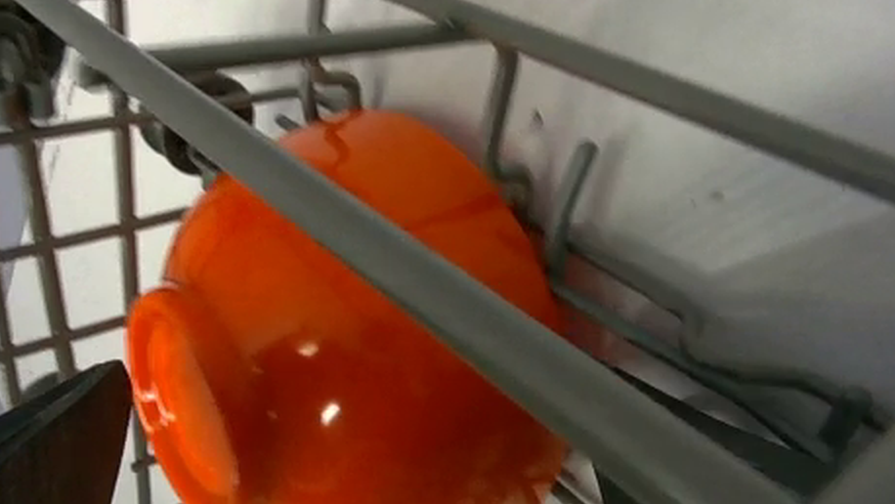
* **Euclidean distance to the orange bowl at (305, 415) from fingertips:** 2 centimeters
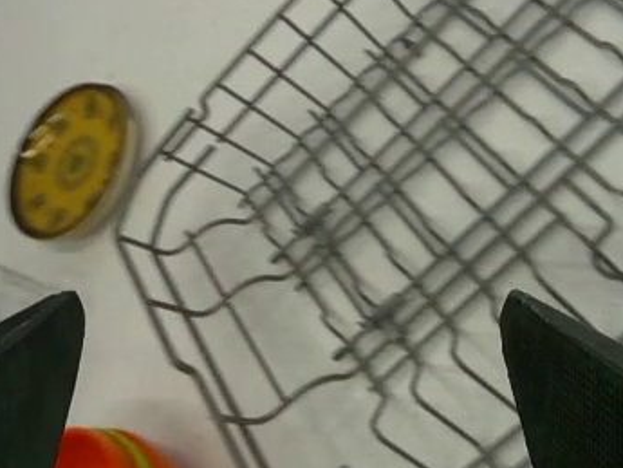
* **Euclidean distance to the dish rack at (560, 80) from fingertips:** 32 centimeters
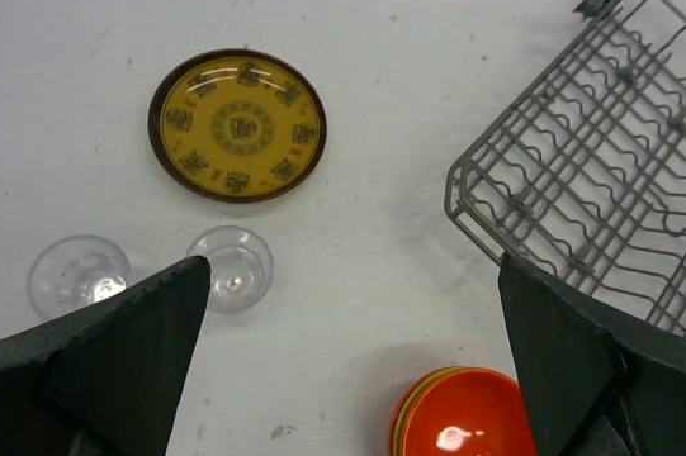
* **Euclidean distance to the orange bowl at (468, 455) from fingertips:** 28 centimeters
